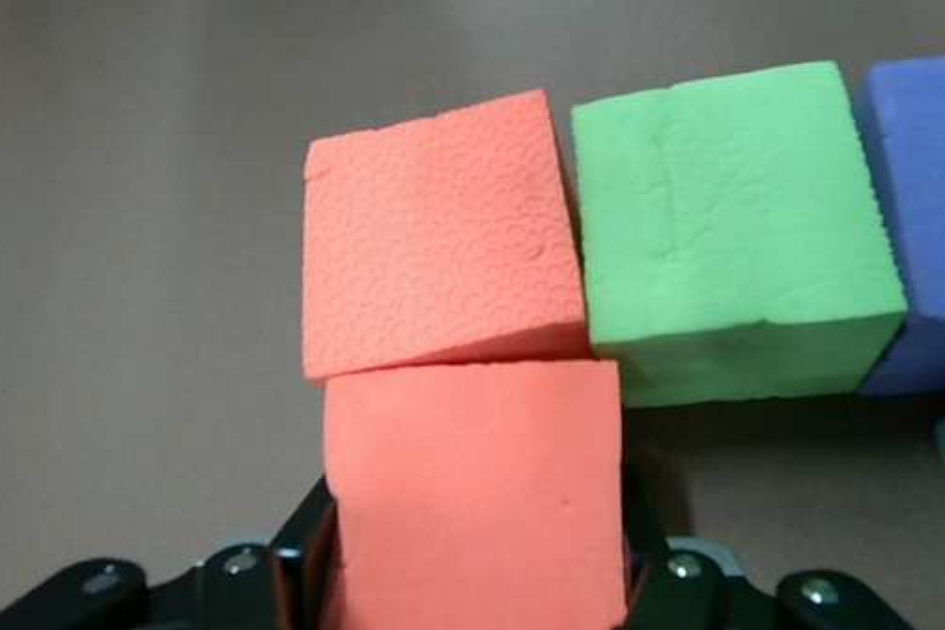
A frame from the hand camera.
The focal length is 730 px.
If I tell someone standing where the camera is to look right of the green block at pixel column 742, row 277 to find the just-placed orange foam cube at pixel column 439, row 238, is that correct advice?
=> no
If this photo were rotated 180 degrees, which side of the green block at pixel column 742, row 277 would the just-placed orange foam cube at pixel column 439, row 238 be on: right or left?
=> right
